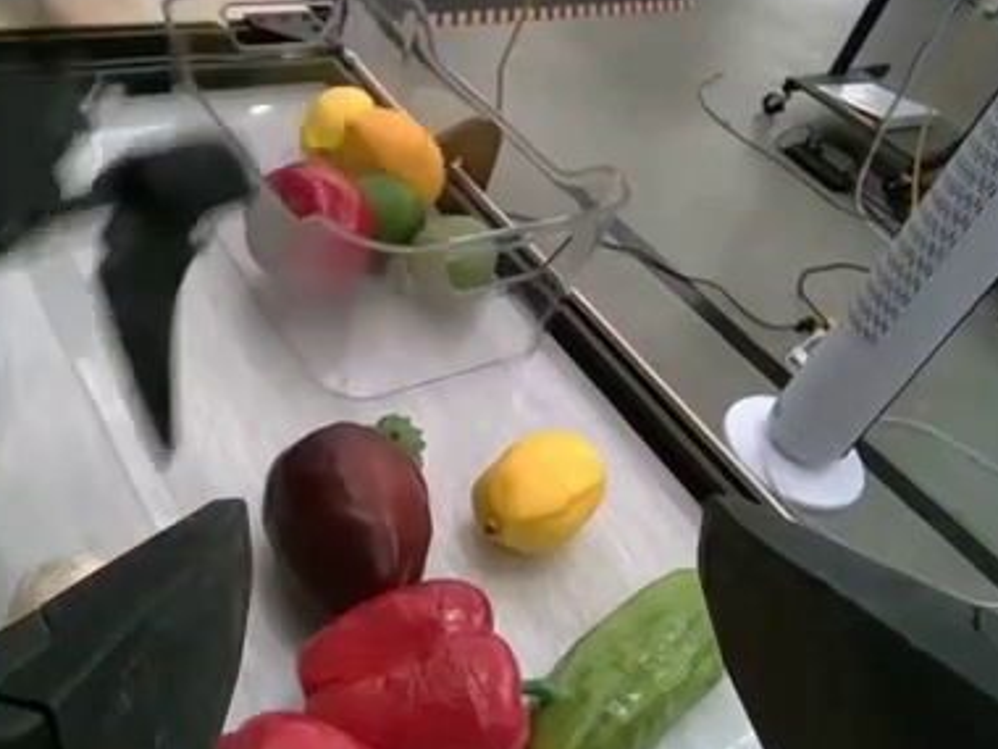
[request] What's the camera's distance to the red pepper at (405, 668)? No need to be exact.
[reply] It's about 0.29 m away.
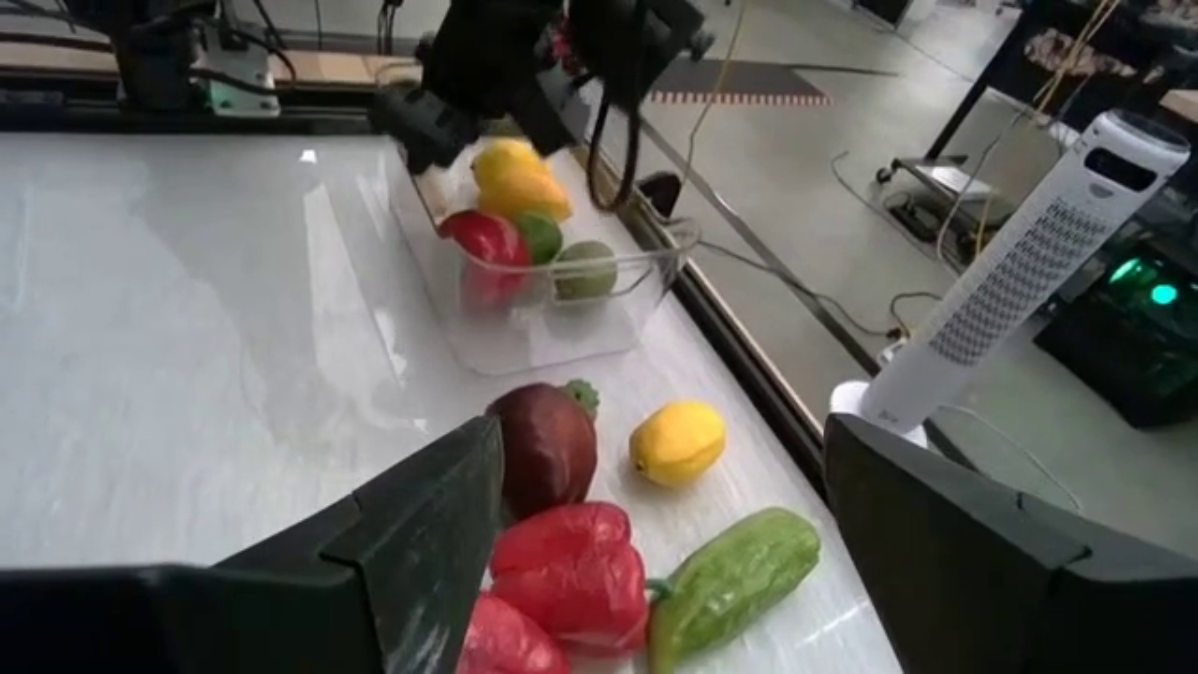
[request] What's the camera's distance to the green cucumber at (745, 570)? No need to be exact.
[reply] It's about 0.32 m away.
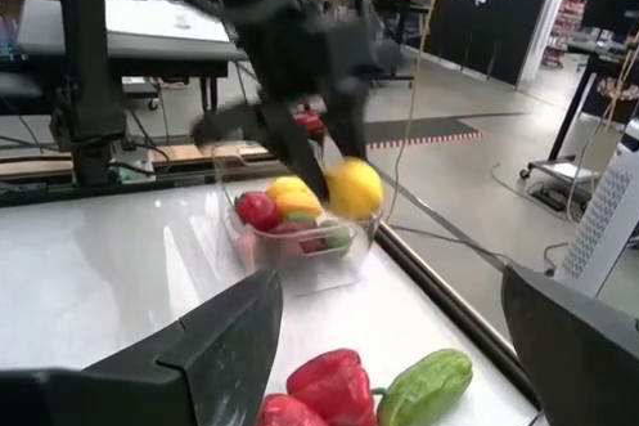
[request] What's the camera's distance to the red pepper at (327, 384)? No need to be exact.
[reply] It's about 0.37 m away.
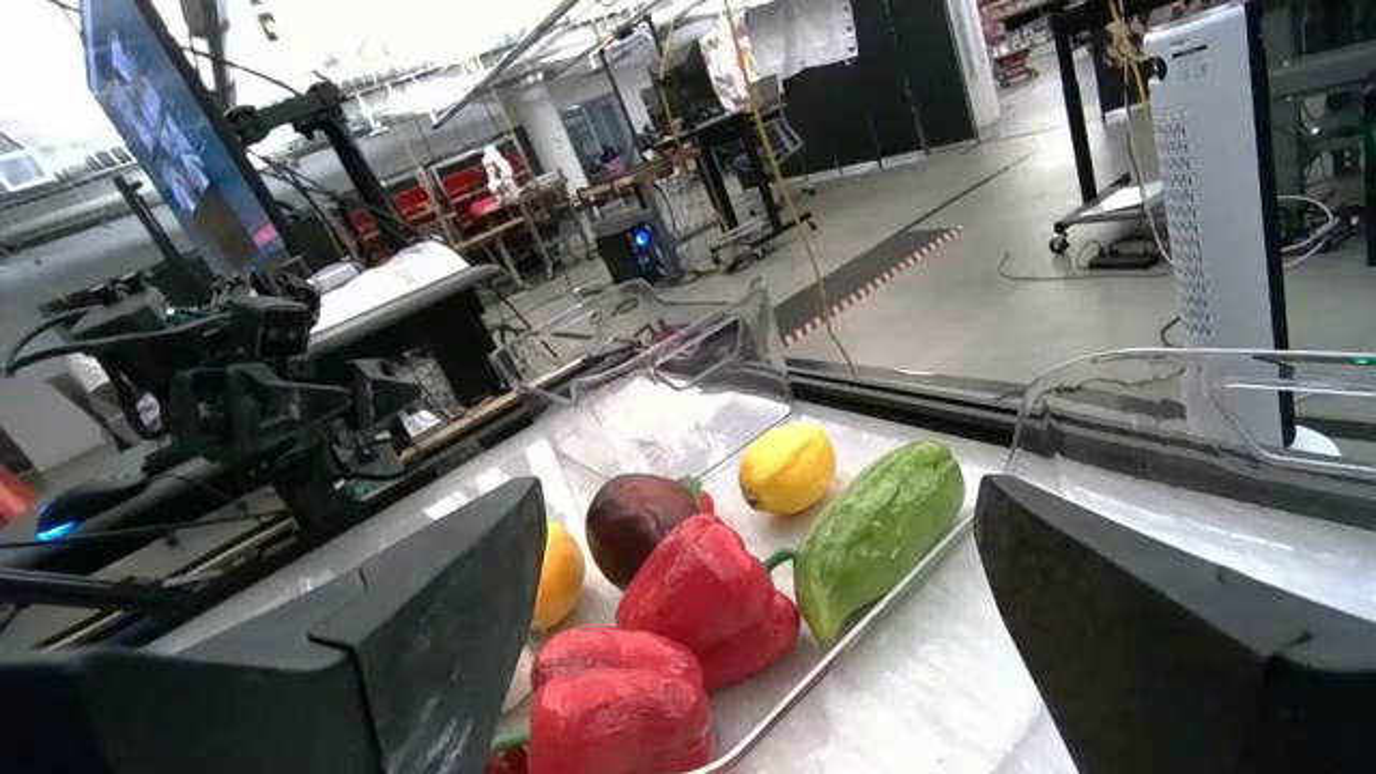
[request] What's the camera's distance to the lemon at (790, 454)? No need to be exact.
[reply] It's about 0.41 m away.
